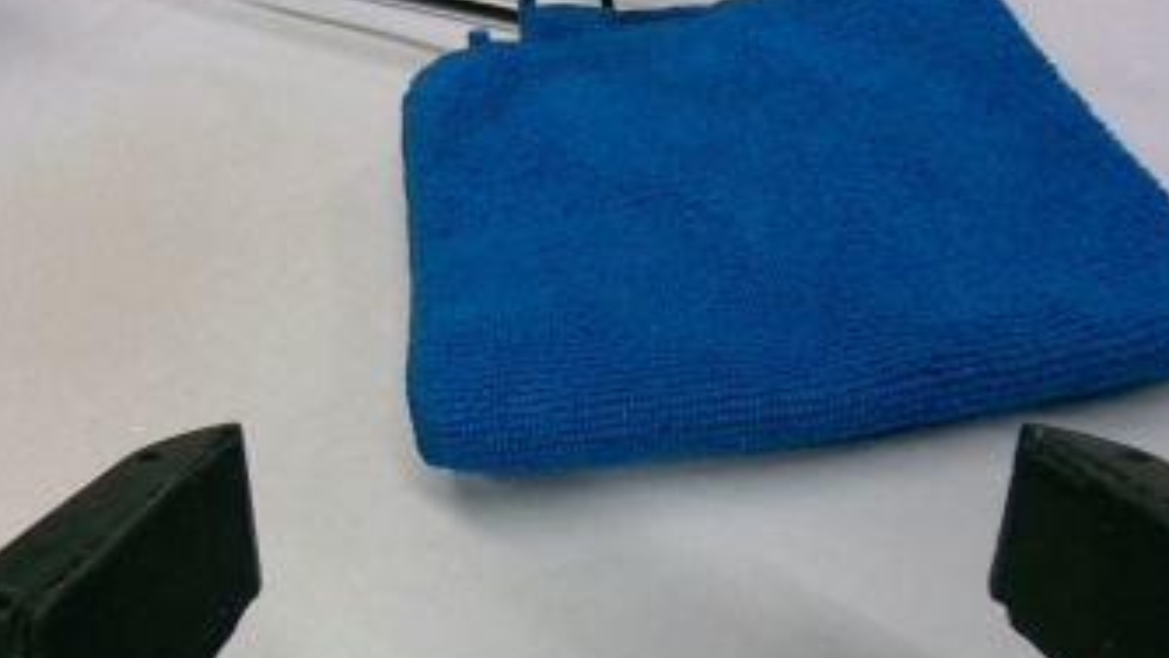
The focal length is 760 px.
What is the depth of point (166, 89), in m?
0.30
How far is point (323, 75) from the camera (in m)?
0.28
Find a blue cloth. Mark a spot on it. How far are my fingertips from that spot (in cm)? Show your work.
Where the fingertips would meet: pixel (611, 439), depth ≈ 11.2 cm
Blue cloth: pixel (792, 229), depth ≈ 17.4 cm
Forward = object depth - fingertip depth = 17.4 - 11.2 = 6.2 cm
Right of the fingertips ≈ 4.6 cm
Down from the fingertips ≈ -4.4 cm
Straight-line distance = √(forward² + right² + down²) = √(6.2² + 4.6² + (-4.4)²) = 8.9 cm
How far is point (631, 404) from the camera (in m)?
0.15
